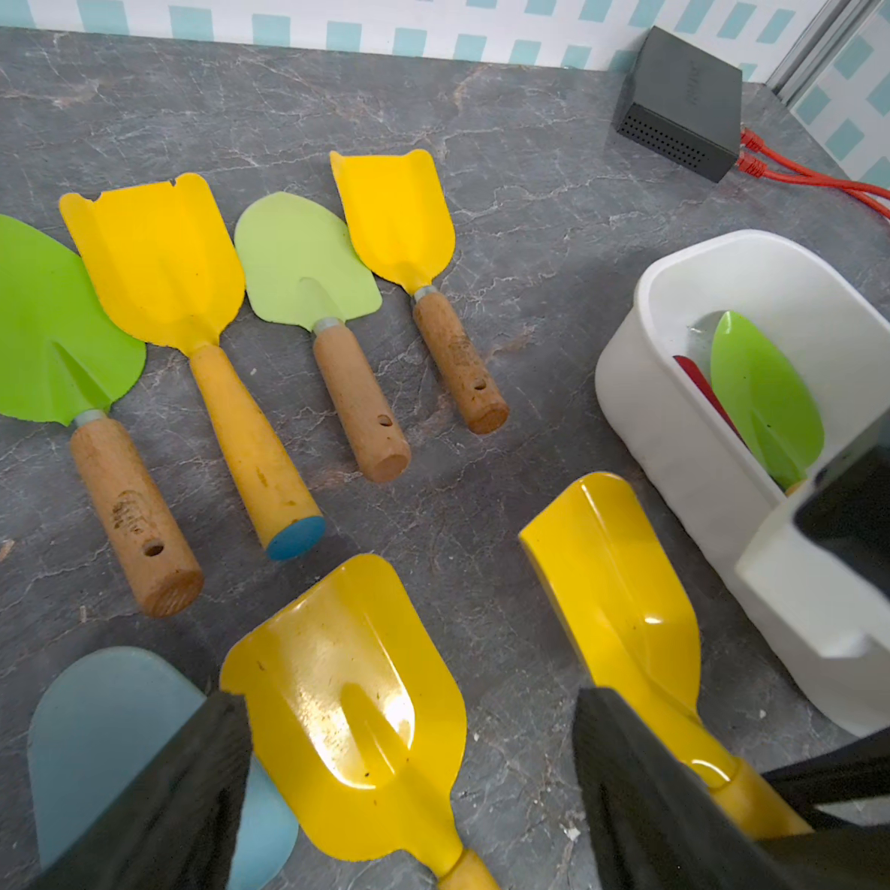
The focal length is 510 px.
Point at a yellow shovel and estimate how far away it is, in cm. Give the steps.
Location: (339, 674)
Edges: (288, 804), (464, 708)
Apparent size = sqrt((464 - 288)**2 + (804 - 708)**2) = 200 px
Actual size ~ 6.9 cm
Depth = focal length * actual size / apparent size = 510 * 6.9 / 200 = 17.6 cm
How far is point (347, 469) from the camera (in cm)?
24.1
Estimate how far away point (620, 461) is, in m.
0.282
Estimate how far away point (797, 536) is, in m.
0.117
